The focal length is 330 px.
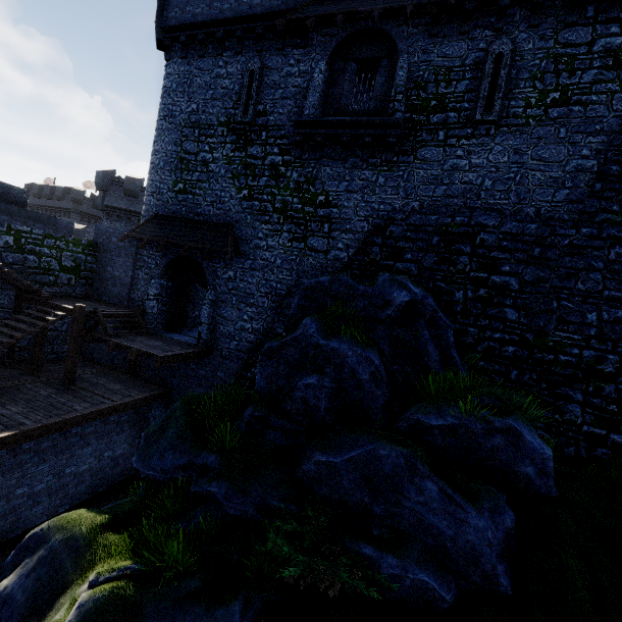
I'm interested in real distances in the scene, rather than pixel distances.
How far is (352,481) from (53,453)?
34.8 feet

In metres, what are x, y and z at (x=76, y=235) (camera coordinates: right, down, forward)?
(-22.65, -7.32, 31.20)

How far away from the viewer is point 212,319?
14417 millimetres

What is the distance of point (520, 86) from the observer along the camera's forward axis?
10666 mm

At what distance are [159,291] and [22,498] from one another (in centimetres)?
895

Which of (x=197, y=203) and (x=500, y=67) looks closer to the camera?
(x=500, y=67)

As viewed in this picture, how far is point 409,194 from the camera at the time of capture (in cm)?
1175

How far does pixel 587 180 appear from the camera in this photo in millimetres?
10030

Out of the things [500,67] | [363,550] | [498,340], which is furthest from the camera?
[500,67]

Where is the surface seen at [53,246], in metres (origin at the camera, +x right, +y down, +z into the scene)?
(-11.76, -2.94, 14.71)

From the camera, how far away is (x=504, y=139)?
35.4 ft

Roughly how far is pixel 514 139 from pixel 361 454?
35.7ft

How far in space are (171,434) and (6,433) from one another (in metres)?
4.60

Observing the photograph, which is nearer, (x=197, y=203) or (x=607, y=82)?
(x=607, y=82)

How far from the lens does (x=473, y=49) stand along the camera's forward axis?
36.6 ft

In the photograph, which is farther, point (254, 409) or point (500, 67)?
point (500, 67)

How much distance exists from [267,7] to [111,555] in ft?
62.1

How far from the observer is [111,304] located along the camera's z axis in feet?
52.1

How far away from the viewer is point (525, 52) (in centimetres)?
1064

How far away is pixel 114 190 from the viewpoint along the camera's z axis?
3173 cm

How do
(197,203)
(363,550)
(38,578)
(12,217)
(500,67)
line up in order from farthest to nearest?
(12,217)
(197,203)
(500,67)
(38,578)
(363,550)

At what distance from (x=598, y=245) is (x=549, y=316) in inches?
95.8

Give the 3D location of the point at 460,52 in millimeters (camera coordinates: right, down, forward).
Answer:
(5081, -8811, 11282)
